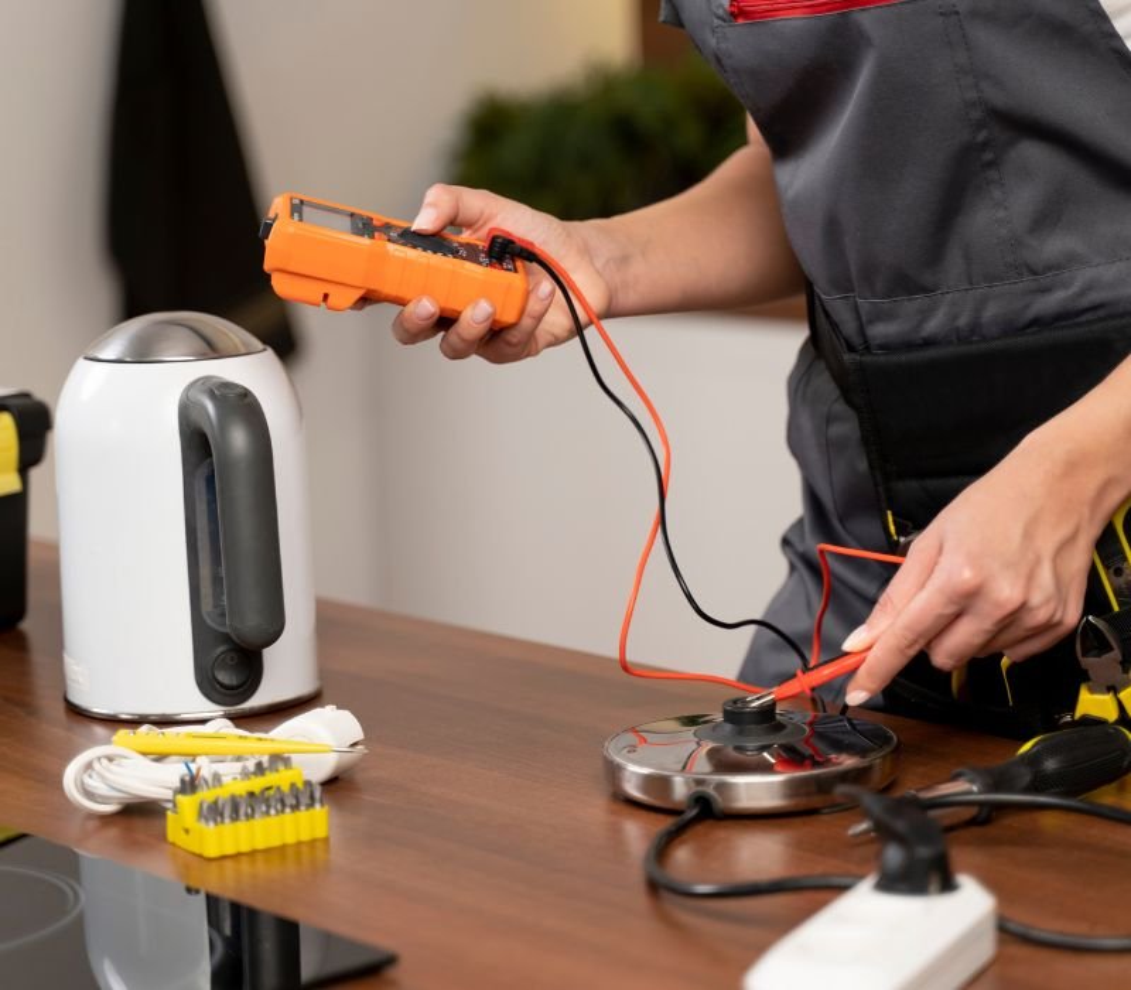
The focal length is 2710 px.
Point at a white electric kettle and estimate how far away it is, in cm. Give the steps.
Location: (183, 525)
Edges: (171, 313), (194, 717)
Size in pixels = sqrt((194 - 171)^2 + (717 - 313)^2) = 405 px
Physical size: about 22.5 cm
Distance = focal length * physical size / size in pixels = 2710 * 22.5 / 405 = 150.6 cm
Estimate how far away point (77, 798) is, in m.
1.358
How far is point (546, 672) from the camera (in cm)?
158.7
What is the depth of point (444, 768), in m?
1.423
